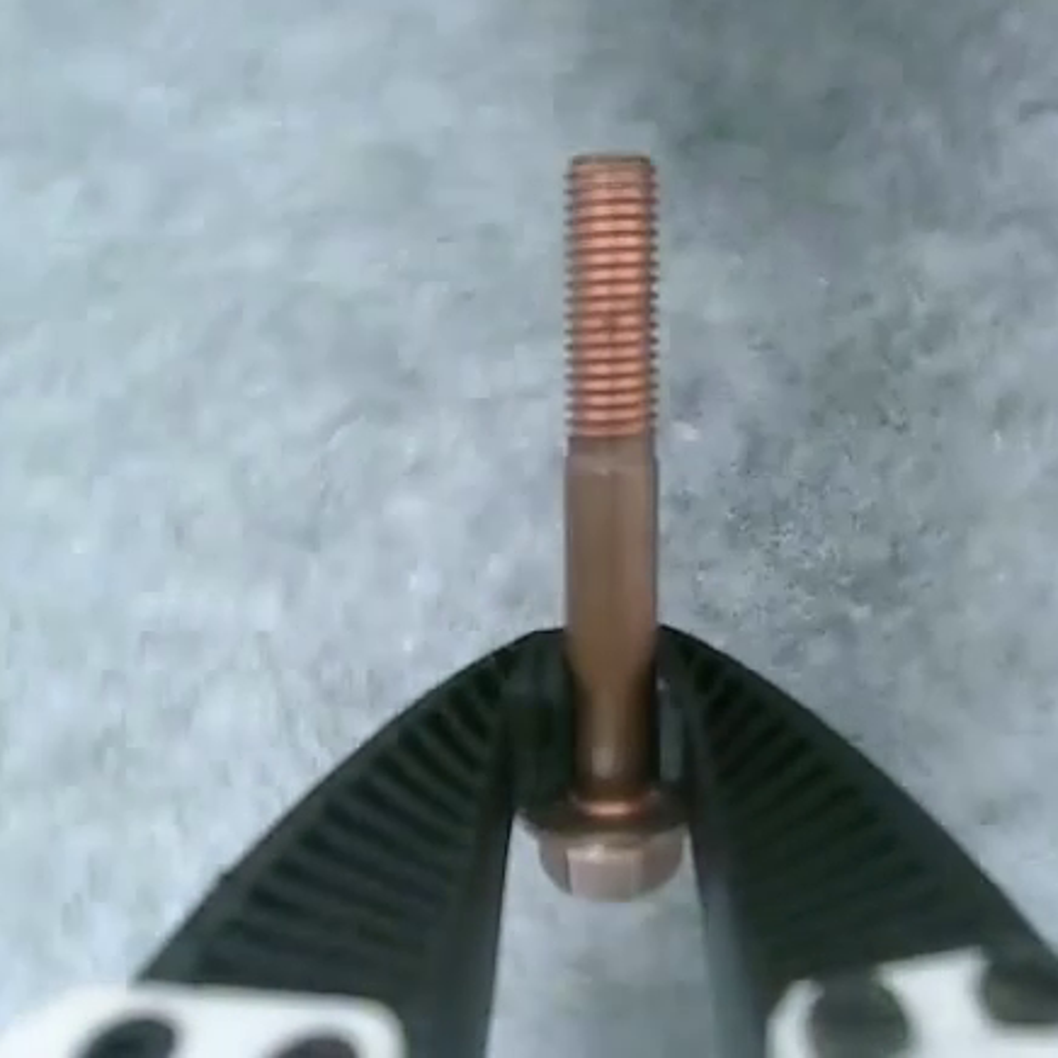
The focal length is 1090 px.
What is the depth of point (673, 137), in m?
0.19
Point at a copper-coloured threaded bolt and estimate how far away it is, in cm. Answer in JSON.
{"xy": [612, 469], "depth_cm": 12.1}
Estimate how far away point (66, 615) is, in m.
0.22
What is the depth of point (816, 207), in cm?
19.4
